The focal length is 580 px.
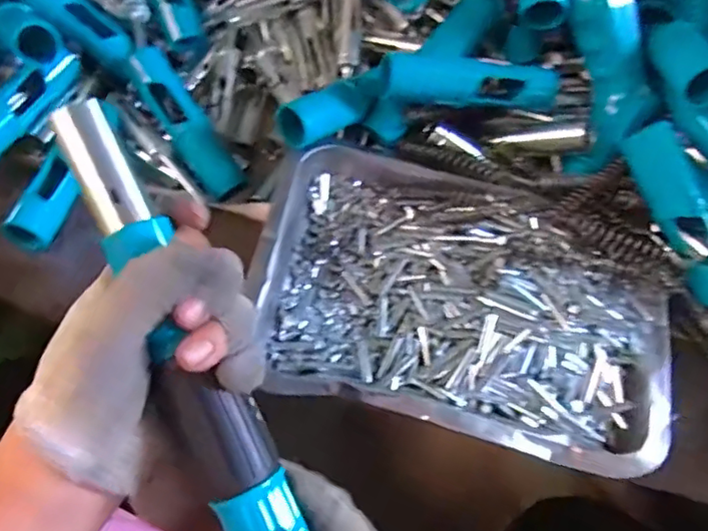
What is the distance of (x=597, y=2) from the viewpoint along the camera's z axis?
0.379 metres

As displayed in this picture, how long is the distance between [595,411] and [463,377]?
82 millimetres

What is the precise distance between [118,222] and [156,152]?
0.600 feet

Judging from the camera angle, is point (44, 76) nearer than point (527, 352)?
No

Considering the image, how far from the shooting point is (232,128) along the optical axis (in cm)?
44.5

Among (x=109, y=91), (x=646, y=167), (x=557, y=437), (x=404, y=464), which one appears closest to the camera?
(x=557, y=437)

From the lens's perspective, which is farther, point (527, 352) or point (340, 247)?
point (340, 247)

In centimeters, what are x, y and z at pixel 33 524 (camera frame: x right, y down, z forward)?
(-13.0, 10.5, 22.7)

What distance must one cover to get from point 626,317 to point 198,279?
269mm

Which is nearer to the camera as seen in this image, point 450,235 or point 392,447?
point 450,235

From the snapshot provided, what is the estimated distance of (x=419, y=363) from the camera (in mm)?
350

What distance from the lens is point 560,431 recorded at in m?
0.338

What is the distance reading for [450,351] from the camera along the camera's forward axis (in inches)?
13.68

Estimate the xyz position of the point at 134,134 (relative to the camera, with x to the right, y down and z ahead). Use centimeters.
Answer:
(-16.0, -9.6, 41.3)

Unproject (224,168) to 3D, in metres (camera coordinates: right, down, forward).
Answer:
(-0.095, -0.071, 0.419)

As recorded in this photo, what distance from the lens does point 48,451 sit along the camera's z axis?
21.3cm

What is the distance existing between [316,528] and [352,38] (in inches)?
13.37

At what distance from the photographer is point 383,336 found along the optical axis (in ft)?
1.174

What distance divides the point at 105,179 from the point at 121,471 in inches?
4.74

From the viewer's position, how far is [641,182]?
38.5 centimetres

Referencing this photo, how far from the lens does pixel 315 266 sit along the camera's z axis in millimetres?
380

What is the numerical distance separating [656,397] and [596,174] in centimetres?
14.6

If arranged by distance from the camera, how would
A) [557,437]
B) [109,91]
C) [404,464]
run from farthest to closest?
1. [404,464]
2. [109,91]
3. [557,437]
